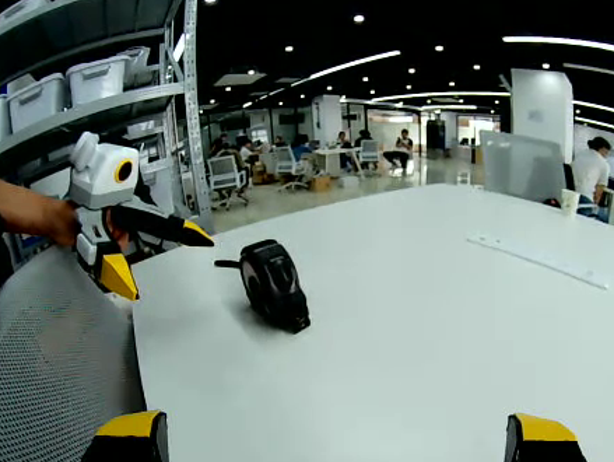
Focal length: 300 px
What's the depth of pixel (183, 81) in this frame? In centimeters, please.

~92.8 centimetres

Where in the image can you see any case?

(274, 284)

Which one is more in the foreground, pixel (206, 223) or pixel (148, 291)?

Pixel (148, 291)

